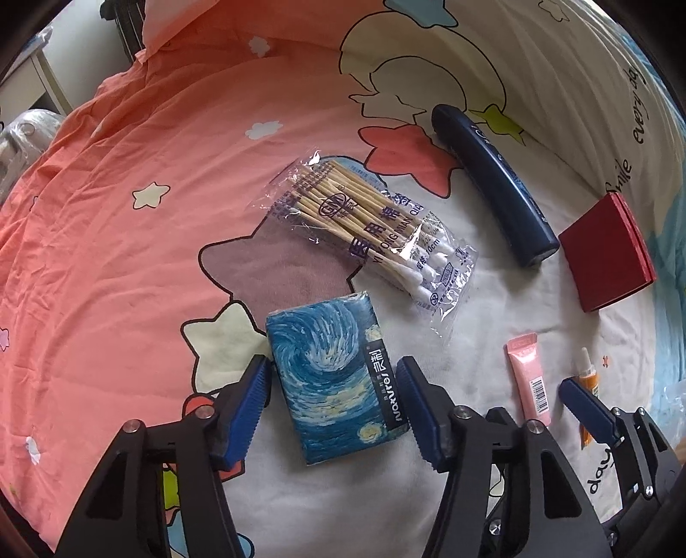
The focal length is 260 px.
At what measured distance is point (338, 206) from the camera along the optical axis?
0.14 m

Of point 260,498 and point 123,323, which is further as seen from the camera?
point 123,323

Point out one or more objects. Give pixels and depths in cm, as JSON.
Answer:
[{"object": "tissue pack", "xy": [332, 382], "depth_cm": 9.8}, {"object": "cotton swab bag", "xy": [377, 232], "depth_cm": 12.9}]

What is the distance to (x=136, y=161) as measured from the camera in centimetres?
16.3

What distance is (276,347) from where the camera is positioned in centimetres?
10.4

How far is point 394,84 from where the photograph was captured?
0.20 meters

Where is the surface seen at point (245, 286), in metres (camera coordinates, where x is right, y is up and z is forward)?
(-0.045, 0.004, 0.132)

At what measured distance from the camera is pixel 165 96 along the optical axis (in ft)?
0.60

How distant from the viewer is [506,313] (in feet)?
0.43

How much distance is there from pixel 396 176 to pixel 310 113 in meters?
0.10

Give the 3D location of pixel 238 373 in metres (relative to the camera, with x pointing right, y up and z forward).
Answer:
(-0.046, -0.038, 0.118)

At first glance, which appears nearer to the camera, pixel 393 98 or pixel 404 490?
pixel 404 490

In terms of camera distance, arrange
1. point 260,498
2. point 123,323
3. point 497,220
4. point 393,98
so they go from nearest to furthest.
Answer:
point 260,498
point 123,323
point 497,220
point 393,98

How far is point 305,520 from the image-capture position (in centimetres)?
9.4

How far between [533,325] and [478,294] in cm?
4.6

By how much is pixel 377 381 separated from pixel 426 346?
0.04 meters

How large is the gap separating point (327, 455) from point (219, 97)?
290 mm

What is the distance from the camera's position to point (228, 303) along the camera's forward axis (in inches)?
5.09
